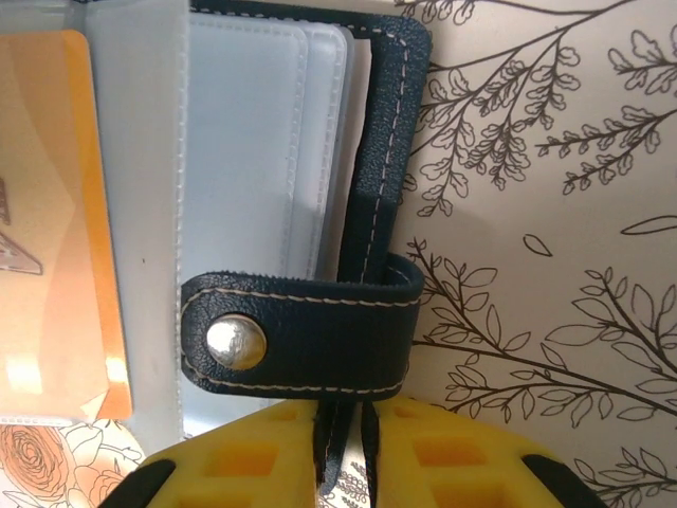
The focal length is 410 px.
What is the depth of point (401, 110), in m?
0.073
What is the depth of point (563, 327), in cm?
7.5
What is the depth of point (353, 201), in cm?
7.7
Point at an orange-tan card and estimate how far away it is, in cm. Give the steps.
Position in the image: (61, 346)
Edges: (65, 31), (65, 416)
Apparent size = 416 - 31 = 385 px
True size ≈ 8.7 cm
Depth = focal length × true size / apparent size = 410 × 8.7 / 385 = 9.3 cm
